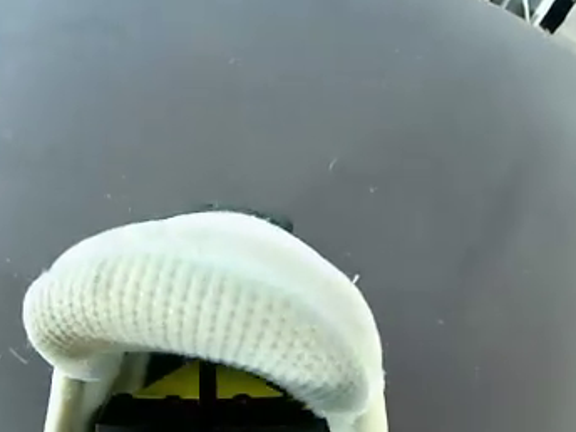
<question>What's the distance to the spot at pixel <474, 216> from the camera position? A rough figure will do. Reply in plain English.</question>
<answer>In this image, the depth of the spot at pixel <474, 216> is roughly 0.18 meters.</answer>
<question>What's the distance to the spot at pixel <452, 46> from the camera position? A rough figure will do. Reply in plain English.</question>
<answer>In this image, the depth of the spot at pixel <452, 46> is roughly 0.23 meters.</answer>
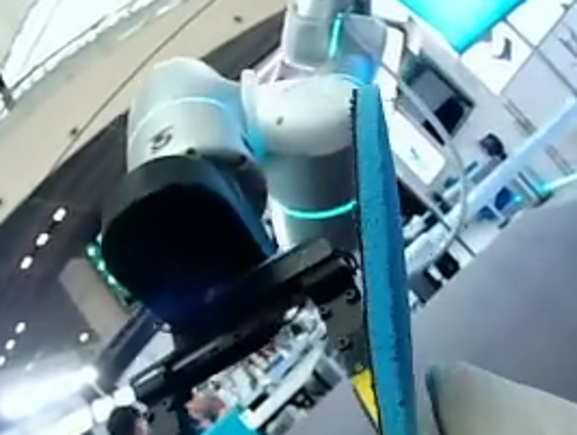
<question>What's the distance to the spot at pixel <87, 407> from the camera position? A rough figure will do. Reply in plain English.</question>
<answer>In this image, the depth of the spot at pixel <87, 407> is roughly 6.04 meters.</answer>
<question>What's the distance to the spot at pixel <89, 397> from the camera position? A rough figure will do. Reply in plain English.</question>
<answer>In this image, the depth of the spot at pixel <89, 397> is roughly 6.22 meters.</answer>
